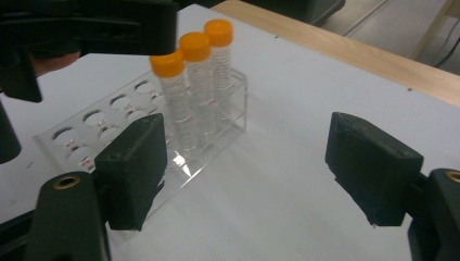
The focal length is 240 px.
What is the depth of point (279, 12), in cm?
137.6
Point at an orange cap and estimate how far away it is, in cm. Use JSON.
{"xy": [217, 27], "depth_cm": 16.4}
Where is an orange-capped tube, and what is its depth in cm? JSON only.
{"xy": [168, 66], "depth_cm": 14.3}
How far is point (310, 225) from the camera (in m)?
0.194
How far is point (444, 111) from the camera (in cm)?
26.5
